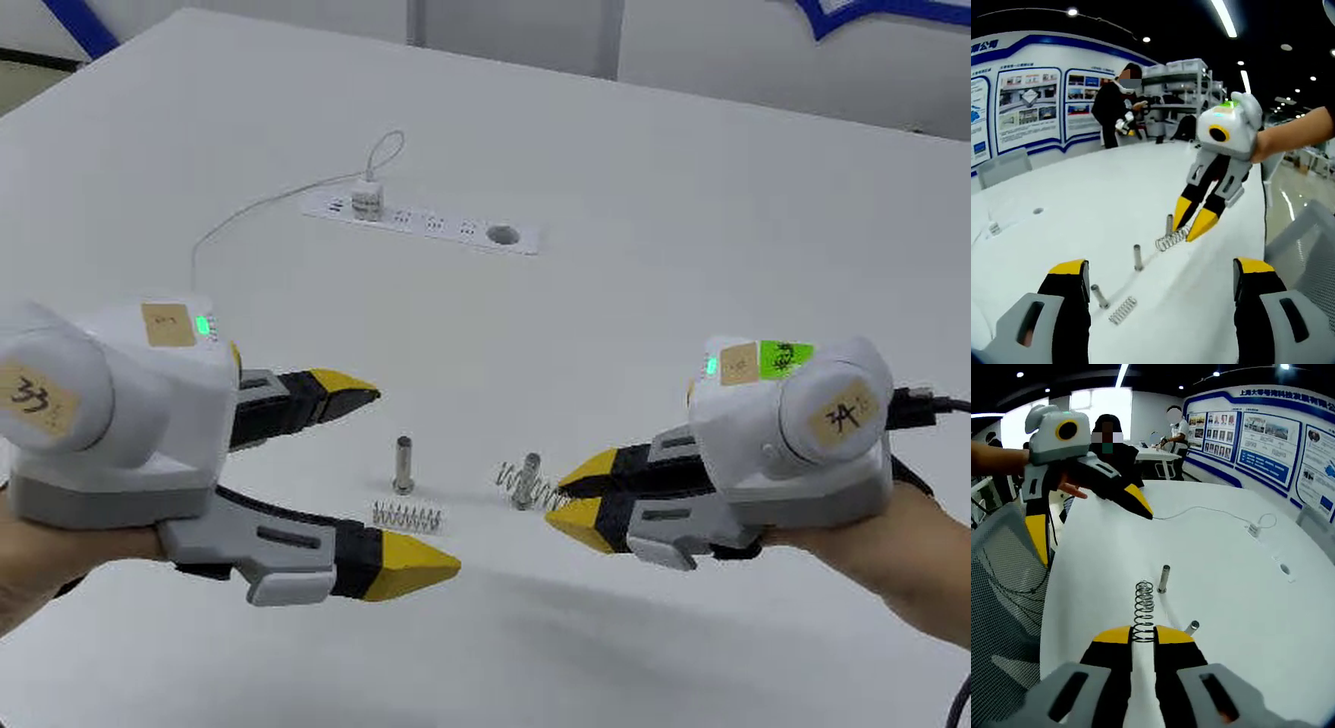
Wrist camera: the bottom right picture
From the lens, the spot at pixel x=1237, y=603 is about 26 cm away.
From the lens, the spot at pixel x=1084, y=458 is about 17 cm away.
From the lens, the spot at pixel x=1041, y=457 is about 13 cm away.
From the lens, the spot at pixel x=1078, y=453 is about 16 cm away.
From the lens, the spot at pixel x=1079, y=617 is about 22 cm away.
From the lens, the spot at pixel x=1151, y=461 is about 224 cm away.
